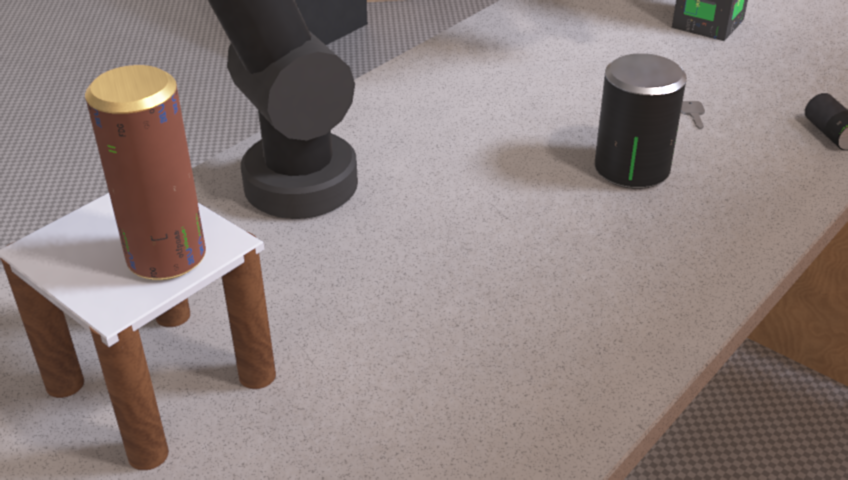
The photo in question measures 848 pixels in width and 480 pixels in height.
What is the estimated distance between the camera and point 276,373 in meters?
0.773

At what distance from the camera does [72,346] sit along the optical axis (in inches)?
29.21

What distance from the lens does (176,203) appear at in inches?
24.65

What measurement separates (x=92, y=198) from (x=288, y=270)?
1503 millimetres

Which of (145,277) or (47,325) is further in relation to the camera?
(47,325)

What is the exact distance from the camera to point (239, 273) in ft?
2.262

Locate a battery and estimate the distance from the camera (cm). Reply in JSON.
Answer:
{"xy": [829, 118], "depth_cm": 101.2}

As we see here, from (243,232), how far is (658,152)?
1.393 ft

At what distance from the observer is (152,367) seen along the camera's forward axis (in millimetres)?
779

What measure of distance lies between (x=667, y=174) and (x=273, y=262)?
1.263 ft

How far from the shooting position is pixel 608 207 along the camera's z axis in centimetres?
93.9

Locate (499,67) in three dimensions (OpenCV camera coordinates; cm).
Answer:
(8.7, -19.9, 115.5)

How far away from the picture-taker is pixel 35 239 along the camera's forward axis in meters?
0.695

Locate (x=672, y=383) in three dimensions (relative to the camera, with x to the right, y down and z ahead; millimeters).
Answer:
(189, 109, 761)

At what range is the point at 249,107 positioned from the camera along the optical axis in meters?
2.540

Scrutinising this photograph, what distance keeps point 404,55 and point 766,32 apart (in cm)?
44.2

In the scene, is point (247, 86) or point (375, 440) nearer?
point (375, 440)

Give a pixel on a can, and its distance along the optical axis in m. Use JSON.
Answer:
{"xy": [147, 170], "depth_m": 0.602}

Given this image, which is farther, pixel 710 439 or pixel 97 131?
pixel 710 439
